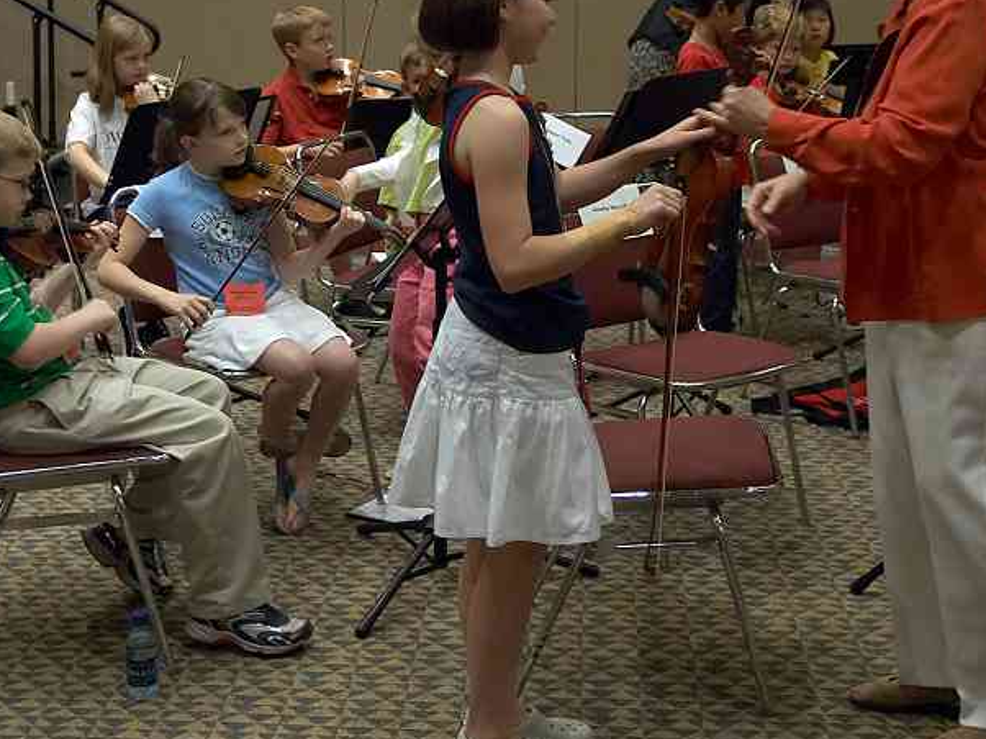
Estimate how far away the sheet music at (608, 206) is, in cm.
451.2
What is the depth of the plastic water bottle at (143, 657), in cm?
304.1
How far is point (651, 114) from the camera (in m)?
3.01
